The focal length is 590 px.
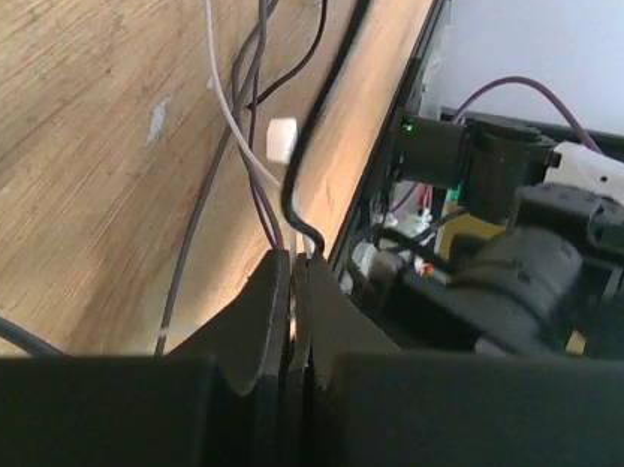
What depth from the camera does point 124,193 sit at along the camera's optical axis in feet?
0.587

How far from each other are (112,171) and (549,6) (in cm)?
69.1

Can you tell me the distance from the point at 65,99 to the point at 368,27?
1.006 feet

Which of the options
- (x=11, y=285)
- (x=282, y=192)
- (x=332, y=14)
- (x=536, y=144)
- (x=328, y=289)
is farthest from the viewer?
(x=536, y=144)

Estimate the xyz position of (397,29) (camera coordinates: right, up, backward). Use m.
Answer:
(0.073, 0.176, -0.498)

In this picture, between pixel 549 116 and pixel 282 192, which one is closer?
pixel 282 192

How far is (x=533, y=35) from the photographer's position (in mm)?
737

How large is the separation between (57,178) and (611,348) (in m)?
0.222

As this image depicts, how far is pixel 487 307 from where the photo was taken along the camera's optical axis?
23.5 centimetres

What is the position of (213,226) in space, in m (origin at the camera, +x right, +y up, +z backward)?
(-0.041, 0.003, -0.245)

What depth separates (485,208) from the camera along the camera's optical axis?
525 mm

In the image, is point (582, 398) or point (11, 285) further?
point (11, 285)

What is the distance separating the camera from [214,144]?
229 millimetres

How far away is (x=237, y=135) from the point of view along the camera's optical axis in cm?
24.2

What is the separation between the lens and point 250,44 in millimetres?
235

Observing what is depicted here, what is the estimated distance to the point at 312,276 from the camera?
12.2 cm

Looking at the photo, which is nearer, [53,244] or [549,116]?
[53,244]

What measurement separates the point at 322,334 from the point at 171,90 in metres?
0.126

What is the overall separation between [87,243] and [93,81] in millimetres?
46

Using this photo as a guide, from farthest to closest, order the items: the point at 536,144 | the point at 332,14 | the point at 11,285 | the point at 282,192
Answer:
the point at 536,144 > the point at 332,14 > the point at 282,192 > the point at 11,285

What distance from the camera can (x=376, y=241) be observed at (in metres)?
0.555

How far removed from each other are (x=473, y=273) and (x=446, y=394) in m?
0.237

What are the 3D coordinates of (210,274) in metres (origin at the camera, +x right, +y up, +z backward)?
(-0.044, -0.018, -0.252)
